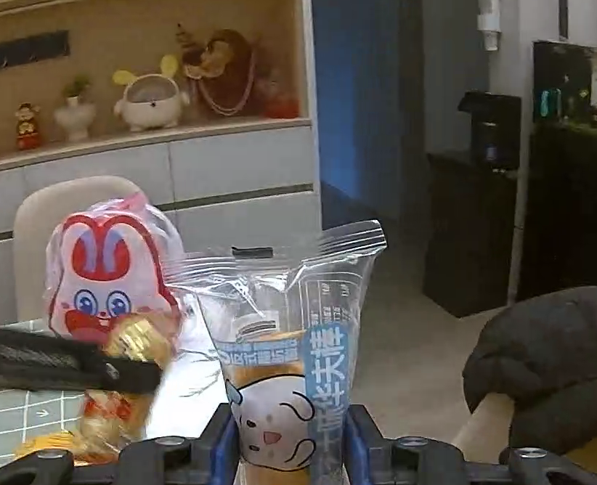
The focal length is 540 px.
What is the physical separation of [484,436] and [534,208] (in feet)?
5.805

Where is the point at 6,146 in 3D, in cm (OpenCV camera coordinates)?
(-92.9, -32.6, 154.4)

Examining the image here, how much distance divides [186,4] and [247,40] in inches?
9.27

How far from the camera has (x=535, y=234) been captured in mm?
2242

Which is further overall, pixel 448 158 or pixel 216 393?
pixel 448 158

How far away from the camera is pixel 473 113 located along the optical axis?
91.55 inches

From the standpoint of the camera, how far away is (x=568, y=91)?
1.993m

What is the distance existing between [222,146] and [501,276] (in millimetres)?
1529

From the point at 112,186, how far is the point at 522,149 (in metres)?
1.702

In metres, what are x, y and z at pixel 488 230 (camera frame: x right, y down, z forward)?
(0.846, -0.063, 2.321)

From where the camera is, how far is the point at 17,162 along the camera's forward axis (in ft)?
4.478

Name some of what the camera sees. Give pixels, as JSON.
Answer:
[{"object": "tall clear-wrapped snack stick", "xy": [294, 380]}]

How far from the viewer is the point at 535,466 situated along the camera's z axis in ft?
0.271

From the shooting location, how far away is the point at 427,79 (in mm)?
3076

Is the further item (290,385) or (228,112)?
(228,112)

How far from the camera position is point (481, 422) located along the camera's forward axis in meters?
0.704

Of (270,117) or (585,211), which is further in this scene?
(585,211)

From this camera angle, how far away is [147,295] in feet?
2.249
